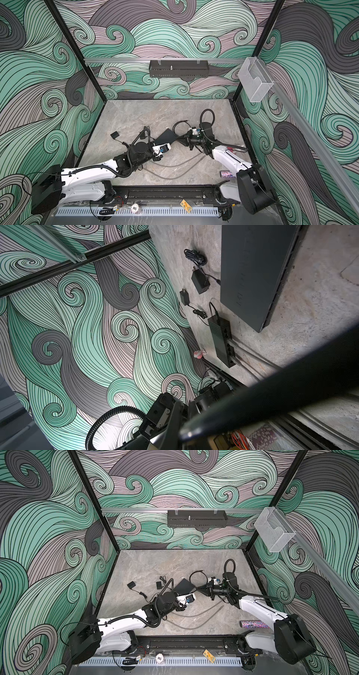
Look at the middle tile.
* **the smaller black switch at 223,340 range from camera (cm):** 33.1
* **closest between point 75,314 and point 267,313:** point 267,313
* **point 169,329 to the smaller black switch at 223,340 straight line (cm):** 48.1
* **closer to viewer point 210,412 vs point 243,342:** point 210,412
* **point 169,329 z distance from camera (cm):** 76.7
* **est. distance point 243,342 to point 206,326 (cm):** 18.7
* **camera-nearest of point 51,302 and point 206,326:** point 206,326
* **point 51,302–point 75,314 distance (cm):** 11.9
